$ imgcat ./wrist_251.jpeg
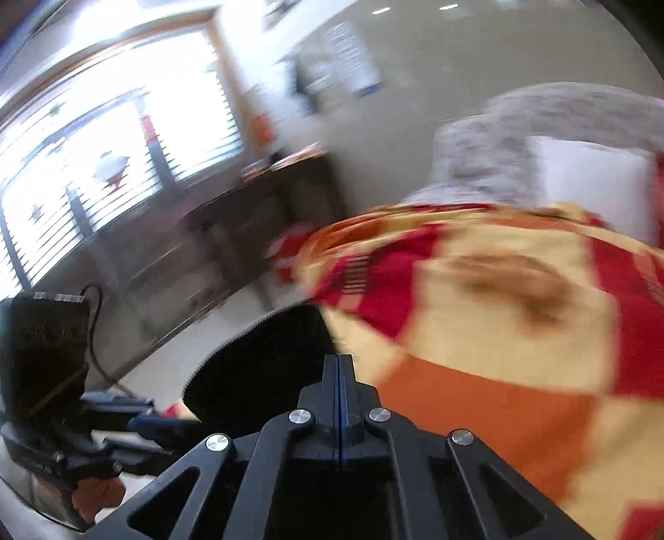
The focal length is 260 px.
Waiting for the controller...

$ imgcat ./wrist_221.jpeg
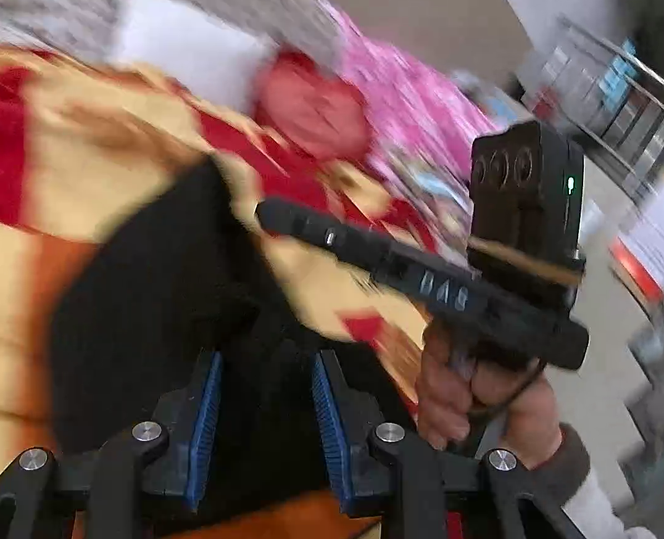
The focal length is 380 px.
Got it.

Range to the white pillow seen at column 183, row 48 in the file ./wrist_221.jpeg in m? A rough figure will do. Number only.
0.7
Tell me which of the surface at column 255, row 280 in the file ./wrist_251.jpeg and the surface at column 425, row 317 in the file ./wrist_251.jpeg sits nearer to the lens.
surface at column 425, row 317 in the file ./wrist_251.jpeg
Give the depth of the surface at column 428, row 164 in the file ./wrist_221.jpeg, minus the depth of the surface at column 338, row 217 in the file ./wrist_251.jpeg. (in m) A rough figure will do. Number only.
-0.8
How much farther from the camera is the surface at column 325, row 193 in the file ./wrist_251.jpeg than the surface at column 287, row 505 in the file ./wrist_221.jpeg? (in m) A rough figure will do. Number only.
1.6
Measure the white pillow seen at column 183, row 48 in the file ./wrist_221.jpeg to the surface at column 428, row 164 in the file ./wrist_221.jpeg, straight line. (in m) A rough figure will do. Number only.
0.8
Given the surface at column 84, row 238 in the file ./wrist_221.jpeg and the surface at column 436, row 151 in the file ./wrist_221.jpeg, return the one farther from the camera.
surface at column 436, row 151 in the file ./wrist_221.jpeg
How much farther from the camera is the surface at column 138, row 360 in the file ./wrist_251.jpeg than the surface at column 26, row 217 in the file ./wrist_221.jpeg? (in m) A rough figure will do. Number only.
1.5
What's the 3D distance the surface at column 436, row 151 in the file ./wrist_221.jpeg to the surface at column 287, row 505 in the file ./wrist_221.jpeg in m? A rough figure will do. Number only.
1.3
